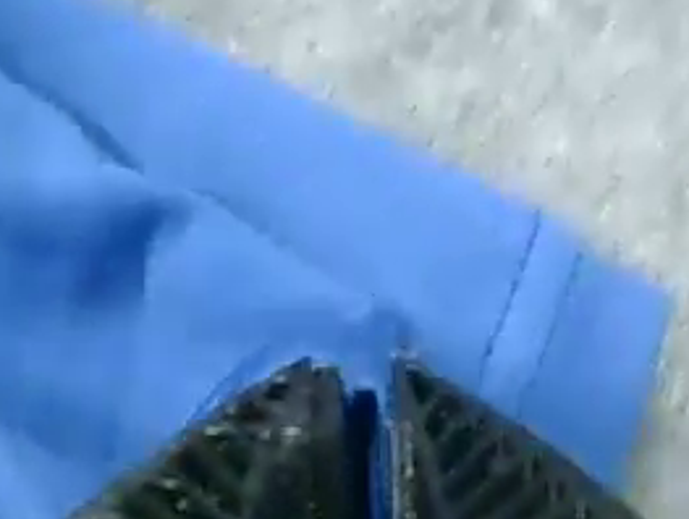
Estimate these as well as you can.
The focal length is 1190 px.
If I'm looking through this camera, how far away is the spot at (389,24)?
[A] 189 millimetres [B] 492 millimetres [C] 118 millimetres [D] 305 millimetres
A
Please give distance of the spot at (368,226) from the spot at (399,27).
[A] 67 millimetres [B] 19 millimetres [C] 29 millimetres [D] 44 millimetres
D
How far away does the spot at (35,252) sit from the point where this was shot?
[A] 71 millimetres [B] 665 millimetres [C] 316 millimetres [D] 150 millimetres
D
Is the spot at (399,27) more remote from the camera than the spot at (368,145)?
[A] No [B] Yes
B
How far apart, point to point, are the spot at (569,266) and the spot at (368,145)?
[A] 16 millimetres [B] 32 millimetres
B
Along the viewing direction, how far away is the spot at (525,234)?
[A] 94 millimetres [B] 162 millimetres
B
